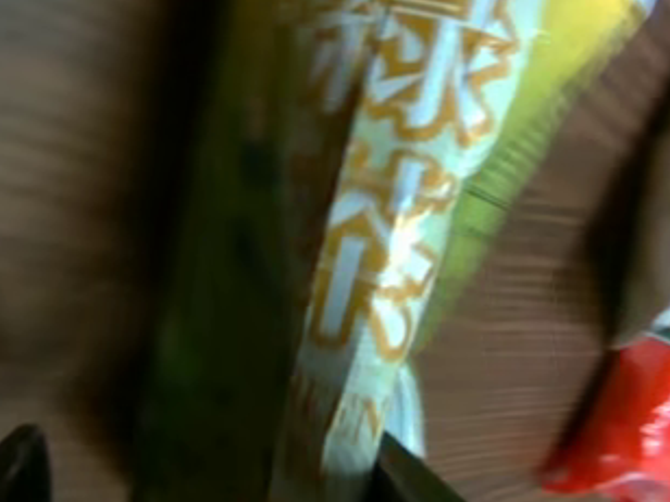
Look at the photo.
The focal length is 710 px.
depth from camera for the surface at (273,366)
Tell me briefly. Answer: It's about 8.9 cm away.
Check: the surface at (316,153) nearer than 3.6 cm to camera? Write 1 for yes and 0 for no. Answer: 0
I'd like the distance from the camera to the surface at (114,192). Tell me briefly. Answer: Its depth is about 11.1 cm.
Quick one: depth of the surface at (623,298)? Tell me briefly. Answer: It's roughly 28.3 cm from the lens.
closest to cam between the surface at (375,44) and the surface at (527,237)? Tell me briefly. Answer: The surface at (375,44), I think.
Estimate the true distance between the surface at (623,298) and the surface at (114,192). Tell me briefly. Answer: Close to 22.3 cm.
